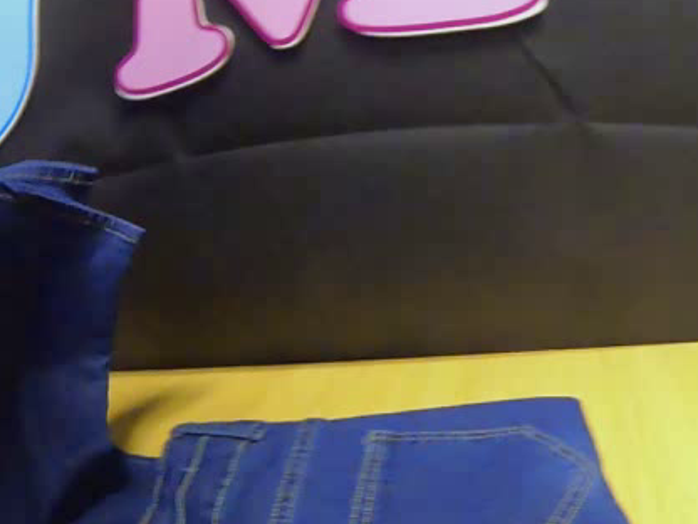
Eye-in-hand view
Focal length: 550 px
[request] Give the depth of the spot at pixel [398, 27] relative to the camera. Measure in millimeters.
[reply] 381 millimeters
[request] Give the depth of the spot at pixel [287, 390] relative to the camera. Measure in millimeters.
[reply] 496 millimeters
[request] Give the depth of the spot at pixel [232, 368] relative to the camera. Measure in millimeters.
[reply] 574 millimeters
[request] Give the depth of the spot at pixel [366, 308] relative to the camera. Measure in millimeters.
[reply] 494 millimeters
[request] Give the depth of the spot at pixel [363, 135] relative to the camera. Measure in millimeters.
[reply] 419 millimeters
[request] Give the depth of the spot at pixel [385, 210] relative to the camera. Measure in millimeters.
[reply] 443 millimeters
